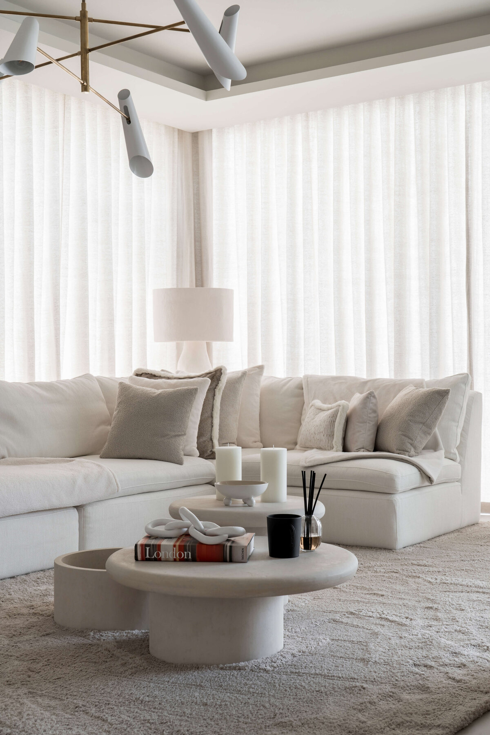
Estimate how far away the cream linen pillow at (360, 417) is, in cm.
406.2
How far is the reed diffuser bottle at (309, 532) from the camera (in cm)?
226.2
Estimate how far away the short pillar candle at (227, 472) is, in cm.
291.4
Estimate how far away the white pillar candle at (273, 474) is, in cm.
283.0
